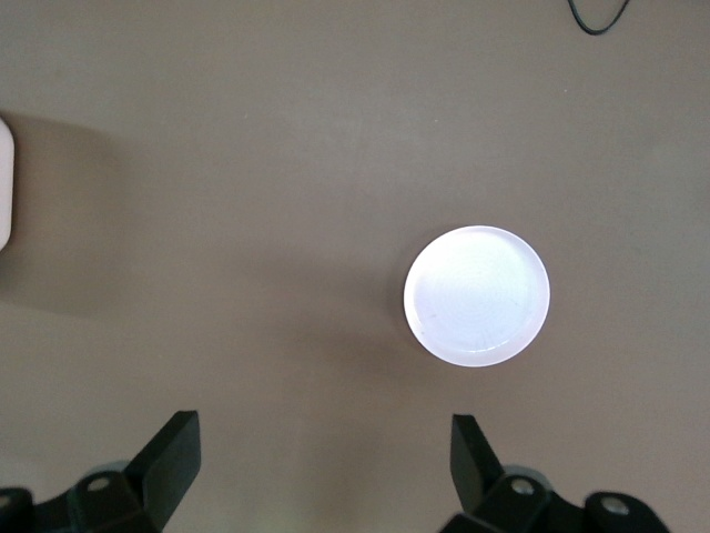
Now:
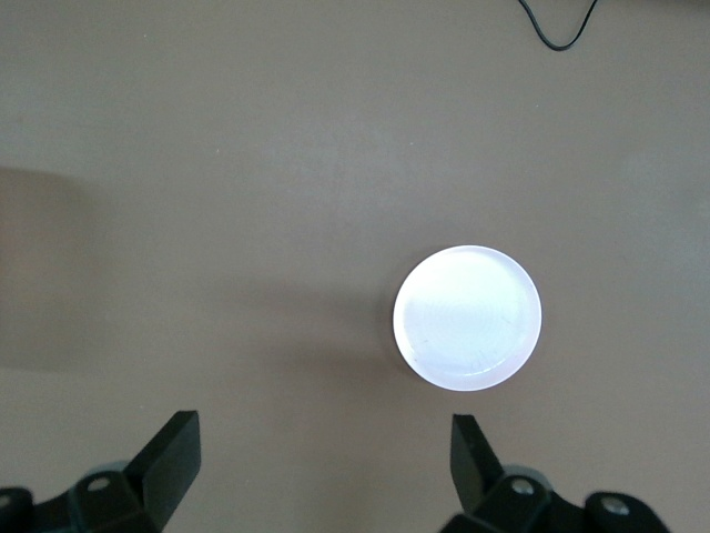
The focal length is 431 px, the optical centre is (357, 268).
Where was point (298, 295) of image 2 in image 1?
[314, 262]
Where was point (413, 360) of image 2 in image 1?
[420, 333]
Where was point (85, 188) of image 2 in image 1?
[118, 144]
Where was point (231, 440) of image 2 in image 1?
[241, 394]
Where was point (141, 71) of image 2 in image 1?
[176, 32]
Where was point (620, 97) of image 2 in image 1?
[652, 86]
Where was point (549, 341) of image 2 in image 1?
[555, 325]
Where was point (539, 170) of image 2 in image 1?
[561, 156]
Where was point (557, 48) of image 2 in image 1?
[592, 32]
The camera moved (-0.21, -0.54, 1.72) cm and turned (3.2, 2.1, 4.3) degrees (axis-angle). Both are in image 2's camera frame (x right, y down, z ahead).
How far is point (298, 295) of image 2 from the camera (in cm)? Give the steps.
Same point in image 1: (314, 262)
Lens distortion: small
Without the rotation = (314, 262) rotated by (-3.2, -2.1, -4.3) degrees = (299, 290)
Parallax in y = 290 - 295 = -5 px, too small to triangulate
Estimated depth ~ 54.9 cm
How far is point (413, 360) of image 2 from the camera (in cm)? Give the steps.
Same point in image 1: (420, 333)
Lens distortion: small
Without the rotation = (420, 333) rotated by (-3.2, -2.1, -4.3) degrees = (410, 353)
Parallax in y = 353 - 360 = -7 px, too small to triangulate
Estimated depth ~ 54.4 cm
